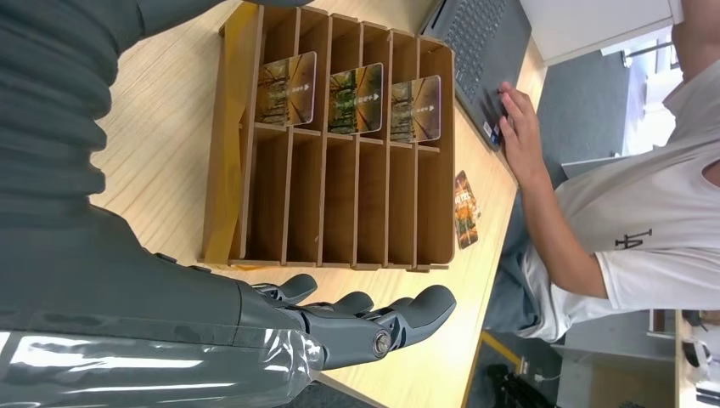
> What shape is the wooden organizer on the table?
The wooden organizer is rectangular.
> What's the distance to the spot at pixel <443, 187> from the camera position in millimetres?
306
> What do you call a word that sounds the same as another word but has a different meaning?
It is called a homophone.
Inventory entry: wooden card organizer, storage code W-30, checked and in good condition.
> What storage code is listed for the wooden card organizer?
W-30
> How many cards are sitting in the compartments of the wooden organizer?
There are three cards in the compartments.
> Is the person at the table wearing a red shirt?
No, the person is wearing a white shirt.
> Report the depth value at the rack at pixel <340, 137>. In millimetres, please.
271
